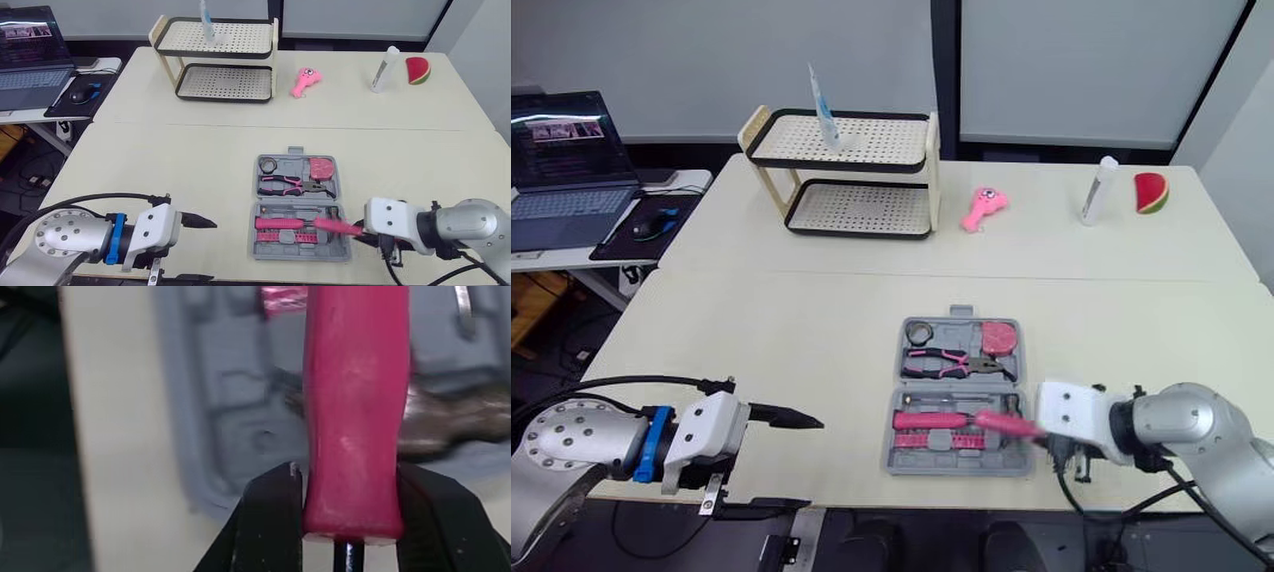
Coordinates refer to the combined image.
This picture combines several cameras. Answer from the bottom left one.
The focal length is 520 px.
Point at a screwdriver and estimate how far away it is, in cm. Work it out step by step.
Location: (353, 315)
Edge pixels: (308, 433), (398, 433)
Size in pixels = 398 - 308 = 90 px
True size ≈ 1.7 cm
Depth = focal length * true size / size in pixels = 520 * 1.7 / 90 = 9.8 cm
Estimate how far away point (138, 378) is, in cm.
17.2
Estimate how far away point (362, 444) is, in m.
0.094
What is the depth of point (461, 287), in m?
0.170
